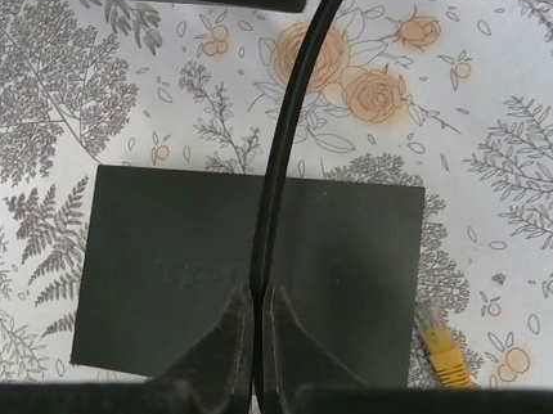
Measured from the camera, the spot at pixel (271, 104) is 27 cm away.
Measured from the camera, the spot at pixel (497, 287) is 23 cm away.
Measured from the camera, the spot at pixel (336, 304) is 22 cm away.
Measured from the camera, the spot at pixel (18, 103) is 30 cm away.
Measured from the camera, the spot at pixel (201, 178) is 24 cm away.
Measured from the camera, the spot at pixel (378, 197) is 22 cm away.
